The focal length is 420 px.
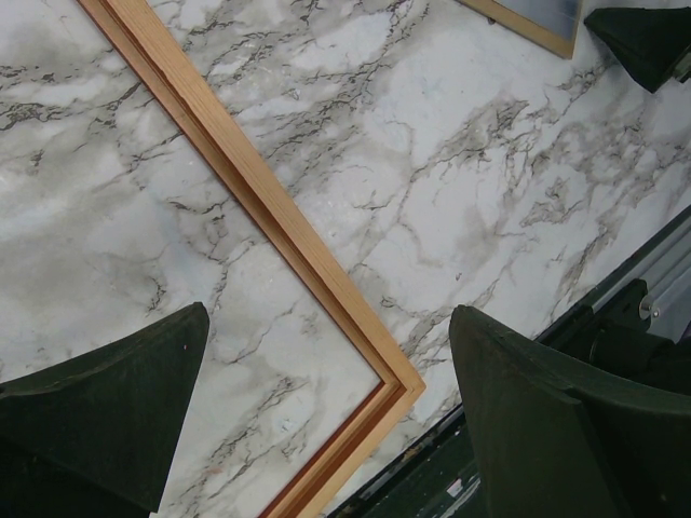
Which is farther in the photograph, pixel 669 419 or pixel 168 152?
pixel 168 152

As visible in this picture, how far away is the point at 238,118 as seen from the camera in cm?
23.1

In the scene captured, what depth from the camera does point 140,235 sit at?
0.216 metres

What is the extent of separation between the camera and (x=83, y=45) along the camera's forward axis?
0.192 m

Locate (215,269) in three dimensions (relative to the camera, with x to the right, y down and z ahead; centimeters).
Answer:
(-7.5, 0.3, 23.8)

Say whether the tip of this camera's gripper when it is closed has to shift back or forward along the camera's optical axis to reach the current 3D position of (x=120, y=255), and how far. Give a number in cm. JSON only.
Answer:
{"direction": "forward", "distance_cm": 6.4}

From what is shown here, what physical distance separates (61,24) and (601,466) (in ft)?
0.816

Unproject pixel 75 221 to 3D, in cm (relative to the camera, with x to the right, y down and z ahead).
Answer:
(-13.1, -2.0, 20.1)

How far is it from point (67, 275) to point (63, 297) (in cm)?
1.1

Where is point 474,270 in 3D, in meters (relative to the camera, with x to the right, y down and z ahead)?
(0.103, 0.005, 0.344)

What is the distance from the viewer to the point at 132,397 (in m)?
0.097

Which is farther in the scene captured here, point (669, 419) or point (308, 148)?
point (308, 148)

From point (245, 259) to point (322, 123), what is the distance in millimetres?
94

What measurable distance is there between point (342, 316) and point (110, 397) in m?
0.200

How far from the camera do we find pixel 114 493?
0.295 feet

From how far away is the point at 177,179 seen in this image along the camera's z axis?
22.1cm

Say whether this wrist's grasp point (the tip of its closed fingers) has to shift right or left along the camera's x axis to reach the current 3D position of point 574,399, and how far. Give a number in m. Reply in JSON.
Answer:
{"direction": "right", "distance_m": 0.045}

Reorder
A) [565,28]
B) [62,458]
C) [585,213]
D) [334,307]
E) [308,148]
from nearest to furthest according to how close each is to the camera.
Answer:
[62,458] < [308,148] < [334,307] < [565,28] < [585,213]

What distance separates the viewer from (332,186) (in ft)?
0.875

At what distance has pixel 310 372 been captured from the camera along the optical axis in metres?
0.280

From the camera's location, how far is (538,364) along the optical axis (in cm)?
9.1

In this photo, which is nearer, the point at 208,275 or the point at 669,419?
the point at 669,419

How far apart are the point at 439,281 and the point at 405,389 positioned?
0.085 meters

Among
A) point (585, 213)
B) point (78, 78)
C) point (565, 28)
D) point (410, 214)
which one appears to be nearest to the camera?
point (78, 78)

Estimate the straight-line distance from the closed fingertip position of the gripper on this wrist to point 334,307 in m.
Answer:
0.129

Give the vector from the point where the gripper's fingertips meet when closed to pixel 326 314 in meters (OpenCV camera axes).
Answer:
(-0.008, 0.014, 0.130)

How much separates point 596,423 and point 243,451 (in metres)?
0.245
